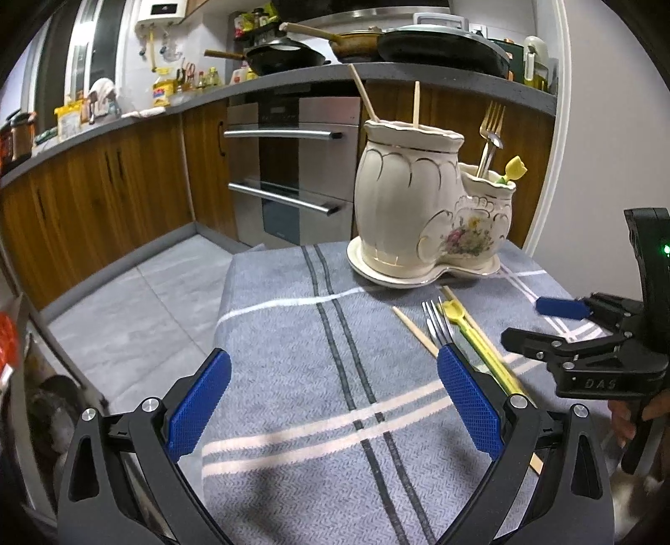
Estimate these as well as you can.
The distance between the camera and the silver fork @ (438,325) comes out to 21 centimetres.
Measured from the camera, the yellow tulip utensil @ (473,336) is 20 centimetres away.
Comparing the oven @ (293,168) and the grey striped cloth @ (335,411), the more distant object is the oven.
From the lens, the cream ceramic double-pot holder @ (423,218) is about 19 centimetres away.
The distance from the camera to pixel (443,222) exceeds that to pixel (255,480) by 9 centimetres.
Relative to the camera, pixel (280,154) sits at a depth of 74 centimetres.
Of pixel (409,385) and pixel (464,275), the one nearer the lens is pixel (409,385).
